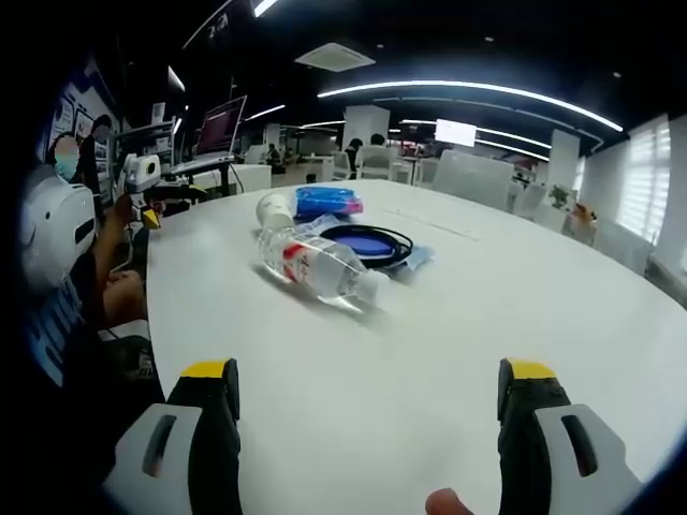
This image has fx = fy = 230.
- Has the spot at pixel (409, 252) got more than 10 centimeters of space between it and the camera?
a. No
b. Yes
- b
